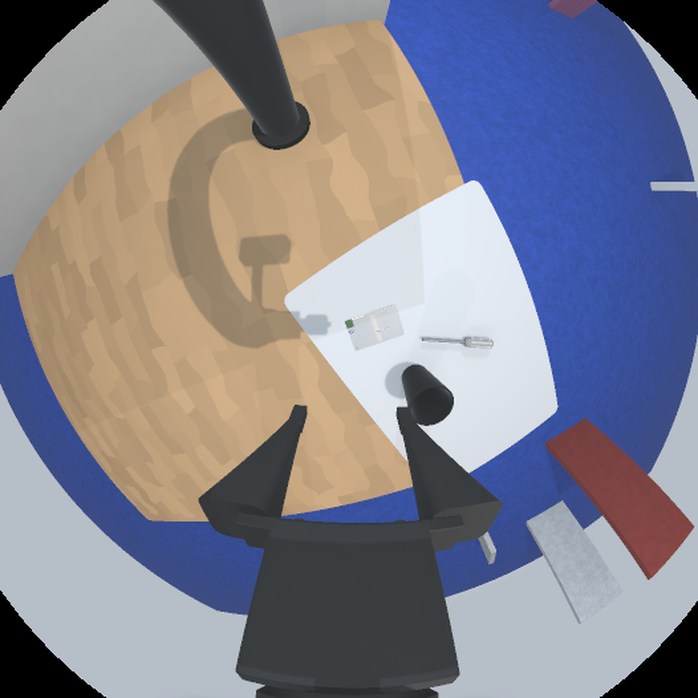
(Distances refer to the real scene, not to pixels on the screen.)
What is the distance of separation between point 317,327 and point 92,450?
86.7cm

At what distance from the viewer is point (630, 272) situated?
40.98 inches

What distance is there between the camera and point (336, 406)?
47.5 centimetres

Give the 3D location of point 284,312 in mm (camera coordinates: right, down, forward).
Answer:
(-103, -58, 413)

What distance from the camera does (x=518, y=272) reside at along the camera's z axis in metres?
0.398

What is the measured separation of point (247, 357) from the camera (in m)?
0.436

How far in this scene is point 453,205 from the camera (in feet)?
1.179

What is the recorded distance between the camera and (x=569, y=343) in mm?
1199

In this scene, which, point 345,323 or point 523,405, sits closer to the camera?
point 345,323

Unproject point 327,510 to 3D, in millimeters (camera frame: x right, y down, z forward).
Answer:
(-150, 1078, 1547)

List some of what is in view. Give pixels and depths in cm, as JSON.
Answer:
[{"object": "card", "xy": [374, 327], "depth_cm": 42.5}, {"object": "screwdriver", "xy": [466, 341], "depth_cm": 42.4}, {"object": "cup", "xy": [429, 400], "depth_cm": 42.3}]

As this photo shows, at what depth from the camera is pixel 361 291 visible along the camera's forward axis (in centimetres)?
40.5

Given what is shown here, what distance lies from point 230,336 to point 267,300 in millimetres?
93

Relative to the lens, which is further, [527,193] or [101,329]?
[527,193]

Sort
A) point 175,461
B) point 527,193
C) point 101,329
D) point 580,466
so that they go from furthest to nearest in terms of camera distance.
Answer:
point 580,466, point 527,193, point 175,461, point 101,329

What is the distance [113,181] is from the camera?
11.78 inches

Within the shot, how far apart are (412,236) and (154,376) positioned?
21.68 inches

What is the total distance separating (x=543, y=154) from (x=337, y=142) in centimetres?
132.5
